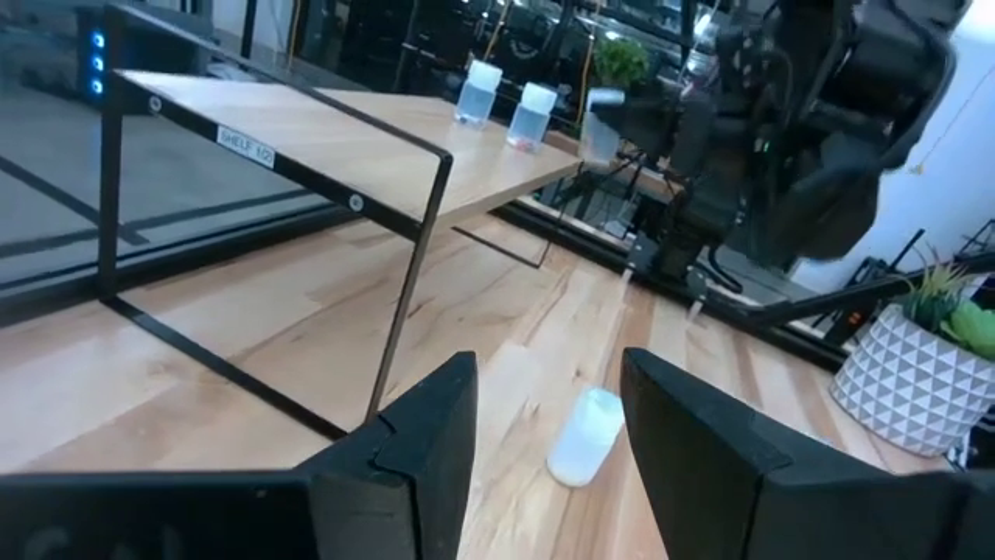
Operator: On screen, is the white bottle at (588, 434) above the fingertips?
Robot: no
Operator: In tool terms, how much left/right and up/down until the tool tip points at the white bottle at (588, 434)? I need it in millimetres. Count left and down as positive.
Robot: -43, 139
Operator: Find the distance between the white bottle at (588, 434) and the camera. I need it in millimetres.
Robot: 313
